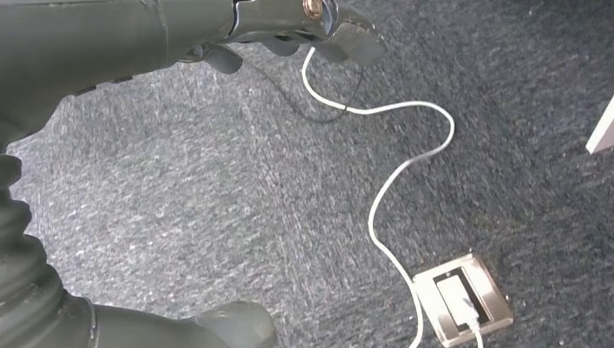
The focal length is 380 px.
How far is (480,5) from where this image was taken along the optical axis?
0.77 meters

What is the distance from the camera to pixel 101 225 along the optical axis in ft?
2.51

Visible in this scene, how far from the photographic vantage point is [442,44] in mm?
748

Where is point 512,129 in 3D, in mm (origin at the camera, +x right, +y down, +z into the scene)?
(353, -76, 654)

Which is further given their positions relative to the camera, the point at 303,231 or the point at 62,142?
the point at 62,142

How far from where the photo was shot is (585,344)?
0.52 metres

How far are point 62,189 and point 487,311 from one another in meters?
0.88

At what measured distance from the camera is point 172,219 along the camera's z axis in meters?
0.73

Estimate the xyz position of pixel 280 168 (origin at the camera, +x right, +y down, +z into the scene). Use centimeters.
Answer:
(-5.2, -1.0, 71.9)

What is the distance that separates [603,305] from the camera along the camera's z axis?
532 mm

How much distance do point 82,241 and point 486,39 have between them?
90.9 centimetres

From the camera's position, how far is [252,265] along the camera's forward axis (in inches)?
25.97

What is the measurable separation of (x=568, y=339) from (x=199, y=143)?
71.1cm

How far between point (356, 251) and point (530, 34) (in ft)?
1.73

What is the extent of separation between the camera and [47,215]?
2.640 feet
